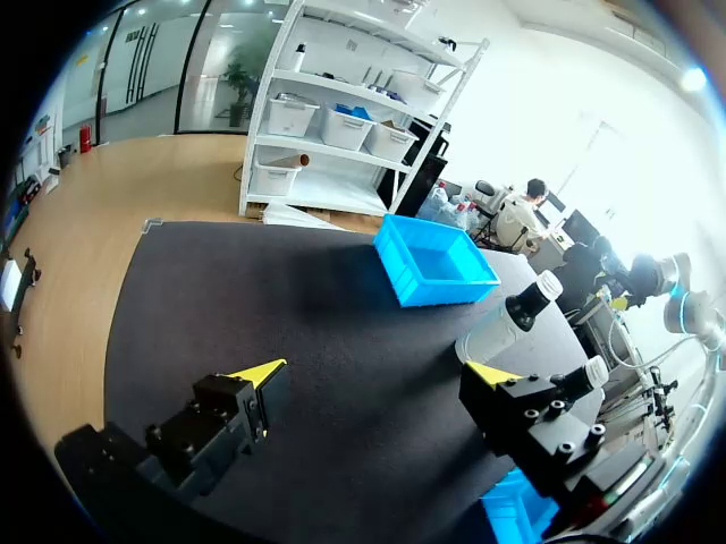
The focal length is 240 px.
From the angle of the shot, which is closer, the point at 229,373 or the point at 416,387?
the point at 229,373

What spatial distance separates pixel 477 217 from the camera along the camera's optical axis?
204.0cm

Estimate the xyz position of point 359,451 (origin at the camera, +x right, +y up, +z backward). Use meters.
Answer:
(-0.017, -0.197, -0.216)

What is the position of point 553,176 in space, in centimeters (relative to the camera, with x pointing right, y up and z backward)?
(245.3, 137.7, -237.1)

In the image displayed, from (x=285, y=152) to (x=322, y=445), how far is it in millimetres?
1747

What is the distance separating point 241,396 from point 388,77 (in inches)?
72.29

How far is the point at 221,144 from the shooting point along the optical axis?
6.486 ft

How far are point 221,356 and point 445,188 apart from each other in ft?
8.182

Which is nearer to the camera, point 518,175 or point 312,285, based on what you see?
point 312,285

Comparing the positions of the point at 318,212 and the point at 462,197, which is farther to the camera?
the point at 462,197

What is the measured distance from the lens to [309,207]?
1.673 meters

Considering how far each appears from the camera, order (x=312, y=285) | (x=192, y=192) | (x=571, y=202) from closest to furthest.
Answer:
1. (x=312, y=285)
2. (x=192, y=192)
3. (x=571, y=202)

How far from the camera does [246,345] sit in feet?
0.819

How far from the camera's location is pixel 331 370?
0.277m

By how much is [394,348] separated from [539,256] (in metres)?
2.349

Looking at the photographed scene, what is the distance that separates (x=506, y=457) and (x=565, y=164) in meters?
3.629

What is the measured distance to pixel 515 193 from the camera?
6.885ft

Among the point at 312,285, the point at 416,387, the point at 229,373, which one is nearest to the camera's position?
the point at 229,373

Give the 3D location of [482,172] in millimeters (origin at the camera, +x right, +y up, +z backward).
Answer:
(1212, 1158, -2285)

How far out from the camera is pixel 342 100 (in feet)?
4.571

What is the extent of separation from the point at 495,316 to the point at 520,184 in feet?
9.762

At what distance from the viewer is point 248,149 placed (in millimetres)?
1118

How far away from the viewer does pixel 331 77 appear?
43.54 inches
